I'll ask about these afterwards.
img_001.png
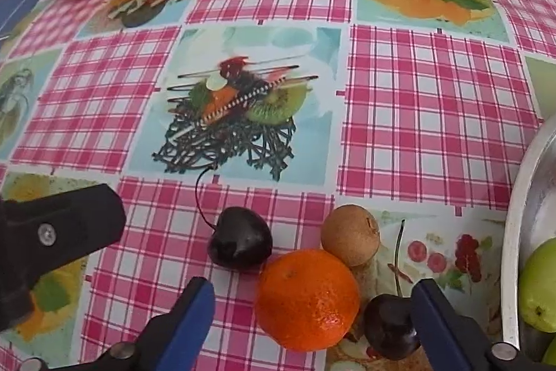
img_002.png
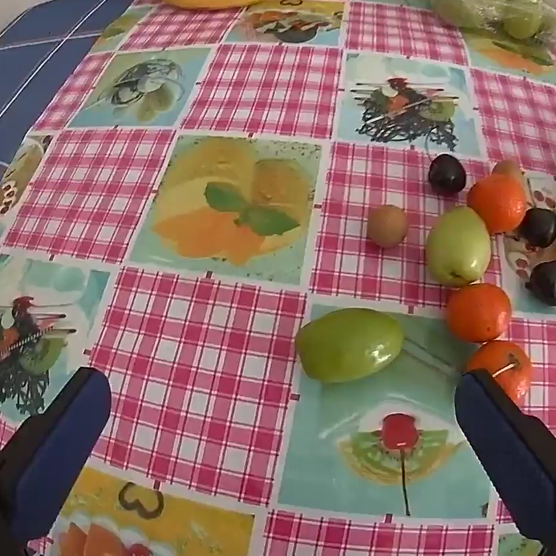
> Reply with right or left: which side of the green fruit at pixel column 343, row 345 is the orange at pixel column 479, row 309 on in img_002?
Right.
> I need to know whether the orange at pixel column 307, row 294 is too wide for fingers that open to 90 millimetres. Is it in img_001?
No.
